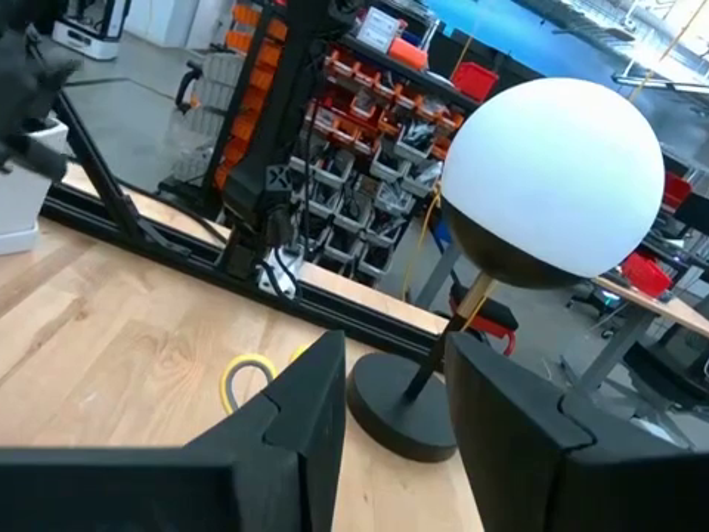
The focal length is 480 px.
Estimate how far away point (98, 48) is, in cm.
442.5
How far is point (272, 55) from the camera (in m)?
2.335
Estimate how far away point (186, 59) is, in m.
5.078
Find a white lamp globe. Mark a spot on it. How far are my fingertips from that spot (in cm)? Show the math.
Where the fingertips would meet: pixel (392, 350), depth ≈ 10.9 cm
White lamp globe: pixel (553, 172), depth ≈ 39.7 cm
Forward = object depth - fingertip depth = 39.7 - 10.9 = 28.8 cm
Right of the fingertips ≈ 16.3 cm
Down from the fingertips ≈ -10.0 cm
Straight-line distance = √(forward² + right² + down²) = √(28.8² + 16.3² + (-10.0)²) = 34.6 cm
